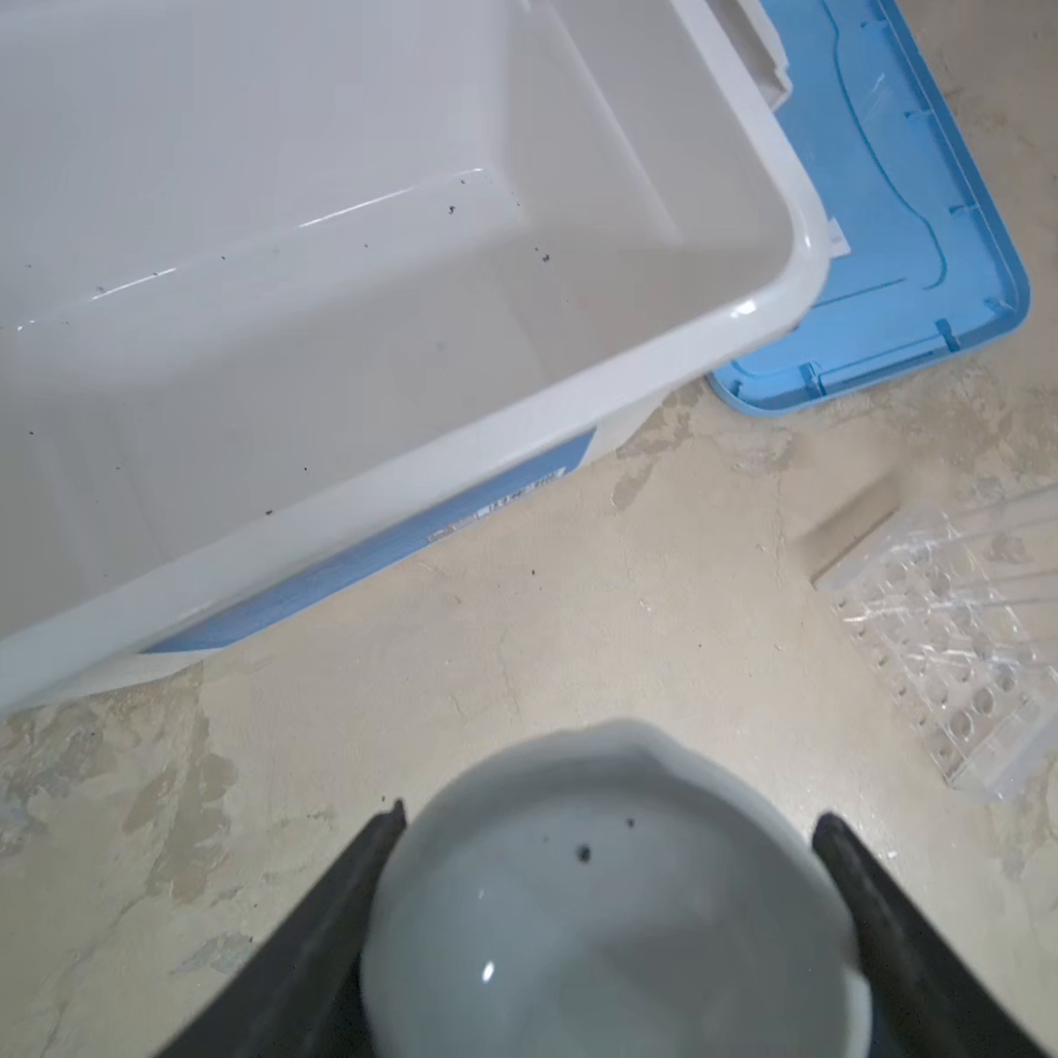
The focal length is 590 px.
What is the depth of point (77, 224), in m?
0.273
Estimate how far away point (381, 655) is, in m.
0.298
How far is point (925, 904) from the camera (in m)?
0.320
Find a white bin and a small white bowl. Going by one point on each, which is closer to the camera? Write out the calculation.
White bin: pixel (219, 262), depth ≈ 32.0 cm
Small white bowl: pixel (607, 905), depth ≈ 7.4 cm
Compare the depths: 7.4 < 32.0
Answer: small white bowl
